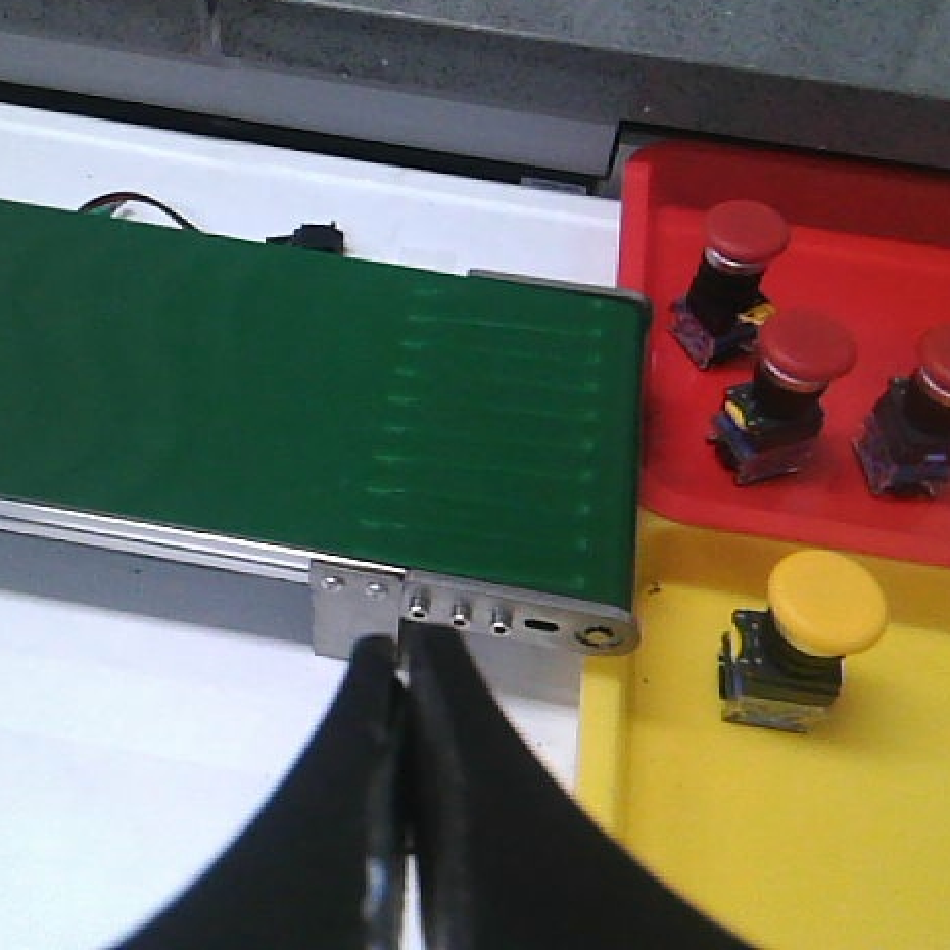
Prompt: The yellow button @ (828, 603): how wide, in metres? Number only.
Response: 0.037

